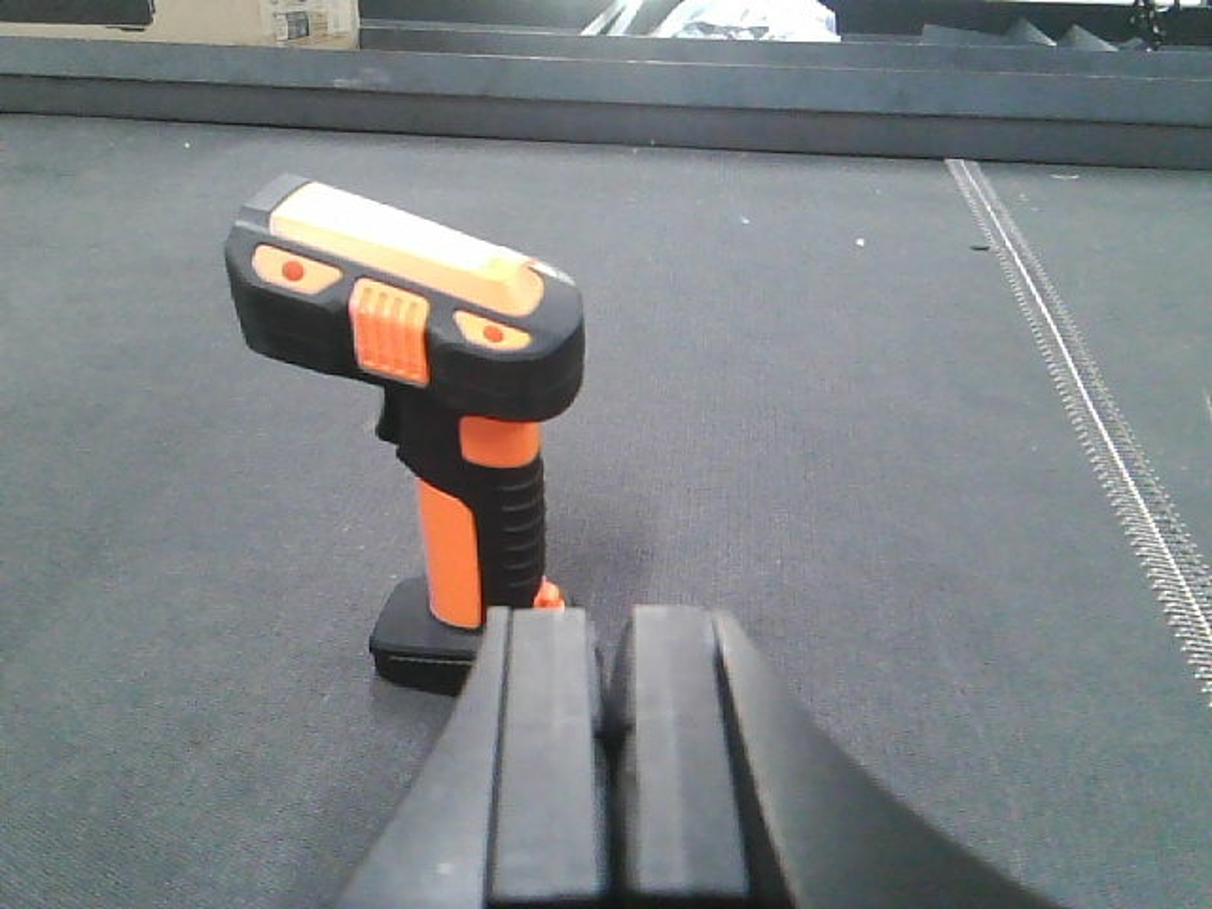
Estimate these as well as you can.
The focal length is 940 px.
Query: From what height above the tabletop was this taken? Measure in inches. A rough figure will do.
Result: ~11 in
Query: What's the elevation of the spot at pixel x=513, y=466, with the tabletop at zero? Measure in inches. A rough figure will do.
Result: ~4 in
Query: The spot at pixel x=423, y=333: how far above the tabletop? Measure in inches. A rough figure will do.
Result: ~6 in
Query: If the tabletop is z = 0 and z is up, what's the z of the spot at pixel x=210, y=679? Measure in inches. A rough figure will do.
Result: ~0 in
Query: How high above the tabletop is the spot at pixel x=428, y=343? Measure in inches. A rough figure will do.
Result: ~6 in
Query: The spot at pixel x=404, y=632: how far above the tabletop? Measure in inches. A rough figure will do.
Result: ~1 in
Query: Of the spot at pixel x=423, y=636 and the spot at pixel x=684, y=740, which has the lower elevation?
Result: the spot at pixel x=423, y=636
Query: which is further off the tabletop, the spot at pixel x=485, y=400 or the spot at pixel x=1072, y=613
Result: the spot at pixel x=485, y=400
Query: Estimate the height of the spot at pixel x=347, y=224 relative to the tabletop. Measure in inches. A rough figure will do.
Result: ~7 in
